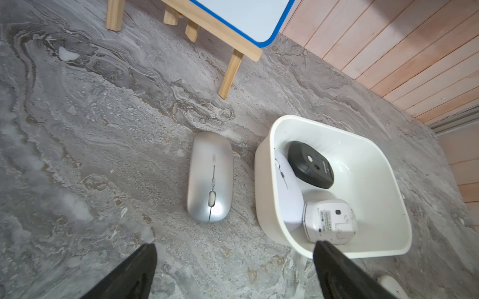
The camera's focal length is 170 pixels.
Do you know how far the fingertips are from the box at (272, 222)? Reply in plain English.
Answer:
I estimate 9.7 centimeters.
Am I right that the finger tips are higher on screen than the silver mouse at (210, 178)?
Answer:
No.
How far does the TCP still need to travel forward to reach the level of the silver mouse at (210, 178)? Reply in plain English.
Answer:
10.2 centimeters from the fingertips.
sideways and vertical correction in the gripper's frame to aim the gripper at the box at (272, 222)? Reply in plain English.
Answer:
The in-plane displacement from the gripper axis to the box at (272, 222) amounts to 4.0 centimeters to the right and 5.7 centimeters down.
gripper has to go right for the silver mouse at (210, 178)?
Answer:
No.
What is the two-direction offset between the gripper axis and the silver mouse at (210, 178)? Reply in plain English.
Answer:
Go 3.0 centimeters to the left and 2.7 centimeters down.
